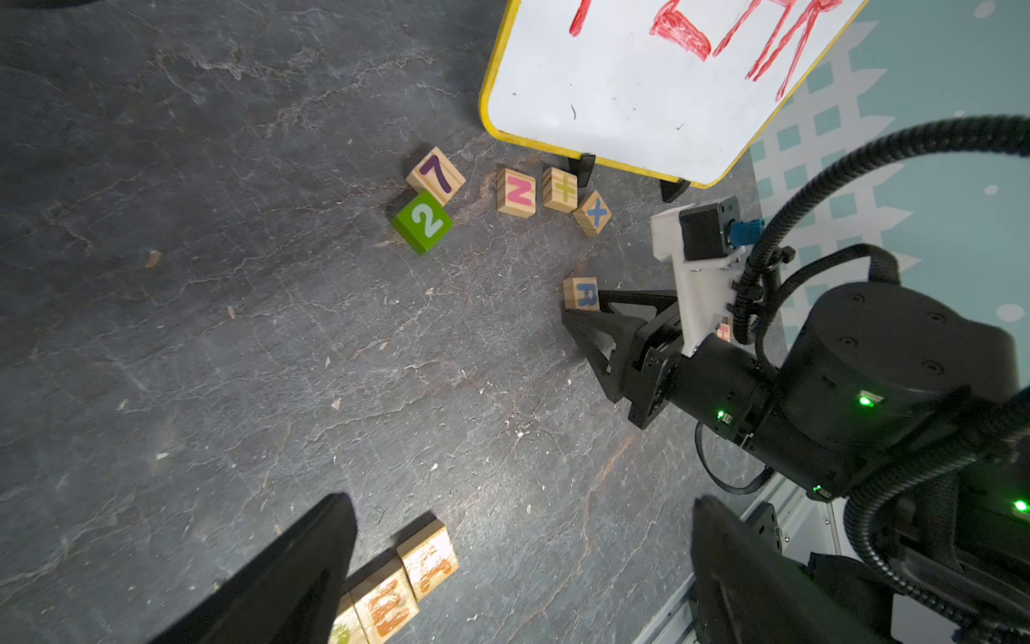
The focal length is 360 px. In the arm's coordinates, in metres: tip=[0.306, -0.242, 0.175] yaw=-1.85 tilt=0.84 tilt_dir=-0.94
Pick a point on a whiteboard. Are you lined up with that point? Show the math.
Whiteboard: at (613, 92)
Going straight down, the gripper lands at: (373, 434)
Error right in the image ~ 0.152 m
Error up in the image ~ 0.243 m
Image right, in the arm's axes = (cos(yaw), sin(yaw)) = (cos(-1.85), sin(-1.85)) = (-0.276, -0.961)
Image up, in the arm's axes = (-sin(yaw), cos(yaw)) = (0.961, -0.276)
Move = error right * image right + error up * image up = 0.152 * (-0.276, -0.961) + 0.243 * (0.961, -0.276) = (0.192, -0.213) m
Target = tip + move = (0.306, -0.242) + (0.192, -0.213) = (0.498, -0.455) m
Length of the move = sqrt(0.192**2 + (-0.213)**2) = 0.287 m
Lined up (within 0.02 m)? 0.287 >= 0.02, so no
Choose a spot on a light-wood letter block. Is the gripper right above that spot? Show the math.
Light-wood letter block: at (434, 177)
Going straight down, the gripper lands at: (373, 434)
Error right in the image ~ 0.027 m
Error up in the image ~ 0.162 m
Image right, in the arm's axes = (cos(yaw), sin(yaw)) = (cos(-1.85), sin(-1.85)) = (-0.276, -0.961)
Image up, in the arm's axes = (-sin(yaw), cos(yaw)) = (0.961, -0.276)
Move = error right * image right + error up * image up = 0.027 * (-0.276, -0.961) + 0.162 * (0.961, -0.276) = (0.148, -0.071) m
Target = tip + move = (0.306, -0.242) + (0.148, -0.071) = (0.454, -0.313) m
Length of the move = sqrt(0.148**2 + (-0.071)**2) = 0.164 m
Lined up (within 0.02 m)? 0.164 >= 0.02, so no
